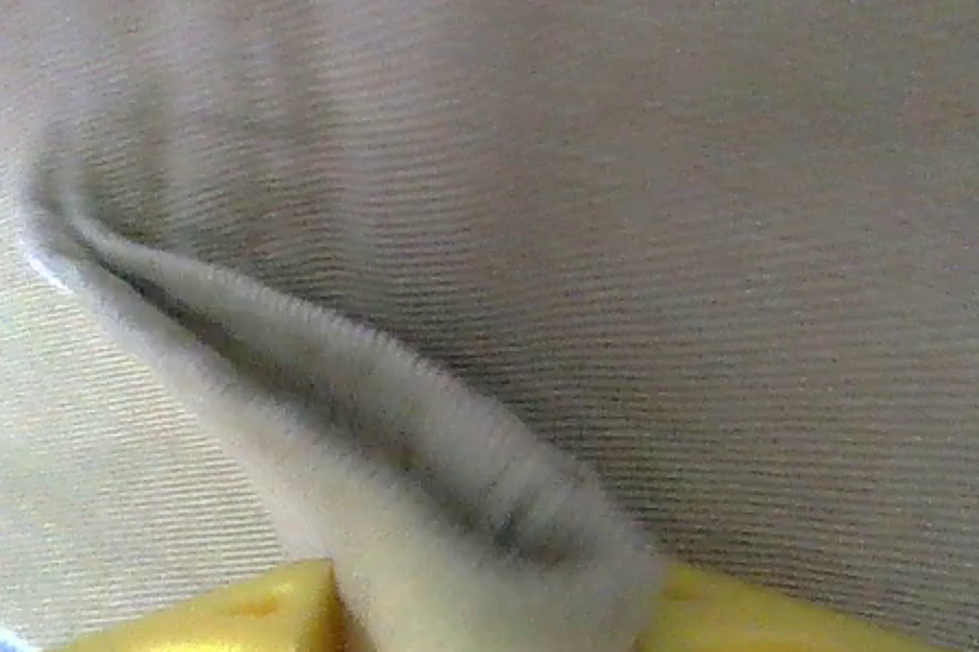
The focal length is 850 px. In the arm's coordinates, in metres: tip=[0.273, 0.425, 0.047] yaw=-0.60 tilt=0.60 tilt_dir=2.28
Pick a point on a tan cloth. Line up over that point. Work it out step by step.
Tan cloth: at (480, 620)
Spot straight below the gripper: (470, 593)
Offset right in the image ≈ 0.008 m
Offset up in the image ≈ 0.008 m, ignoring height (the point only appears below the landing spot because of the viewpoint)
Image right, in the arm's axes = (cos(yaw), sin(yaw)) = (cos(-0.60), sin(-0.60)) = (0.825, -0.565)
Image up, in the arm's axes = (-sin(yaw), cos(yaw)) = (0.565, 0.825)
Move = offset right · image right + offset up · image up = 0.008 · (0.825, -0.565) + 0.008 · (0.565, 0.825) = (0.011, 0.002) m
Goal = tip + move = (0.273, 0.425) + (0.011, 0.002) = (0.284, 0.427) m
Length of the move = √(0.011² + 0.002²) = 0.011 m
Already lined up (within 0.02 m)? 0.011 < 0.02, so yes
